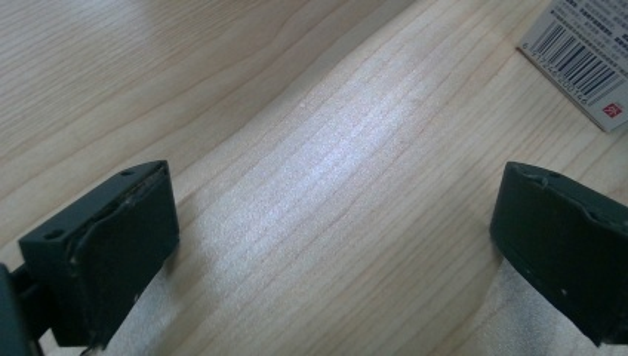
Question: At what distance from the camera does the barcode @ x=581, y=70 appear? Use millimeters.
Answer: 110 millimeters

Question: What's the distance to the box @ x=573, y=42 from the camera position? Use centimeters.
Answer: 10.8 centimeters

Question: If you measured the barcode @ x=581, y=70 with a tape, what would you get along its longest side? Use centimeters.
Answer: 3.0 centimeters

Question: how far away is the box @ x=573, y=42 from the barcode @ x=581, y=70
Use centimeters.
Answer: 1.0 centimeters

